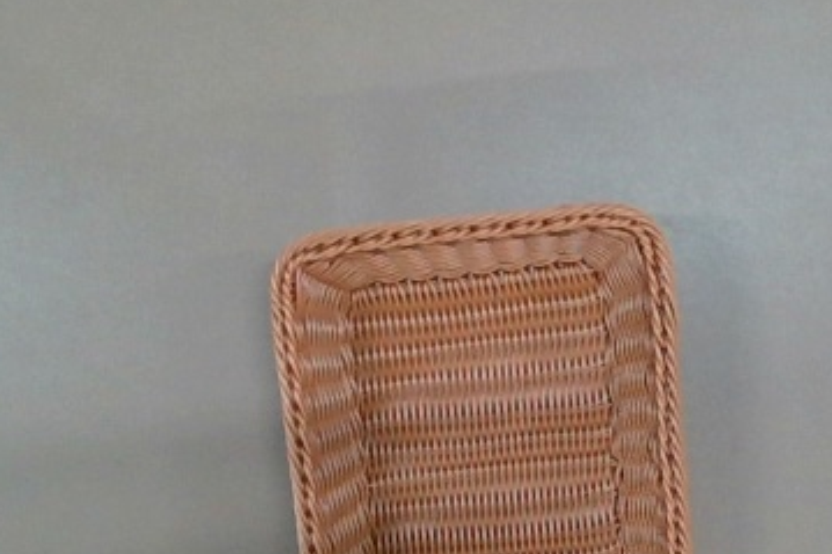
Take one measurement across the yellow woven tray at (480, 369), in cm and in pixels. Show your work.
Actual size ≈ 24.0 cm
Opposite edges: (296, 505), (681, 464)
Size in the image = √((681 - 296)² + (505 - 464)²) = 387 px
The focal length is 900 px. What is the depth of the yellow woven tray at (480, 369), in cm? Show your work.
Depth = focal length · actual size / size in the image = 900 · 24.0 / 387 = 55.8 cm
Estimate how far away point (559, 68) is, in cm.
58.4
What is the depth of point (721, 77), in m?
0.585
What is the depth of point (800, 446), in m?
0.614
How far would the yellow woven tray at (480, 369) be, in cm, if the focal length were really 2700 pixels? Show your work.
Depth = focal length · actual size / size in the image = 2700 · 24.0 / 387 = 167.4 cm
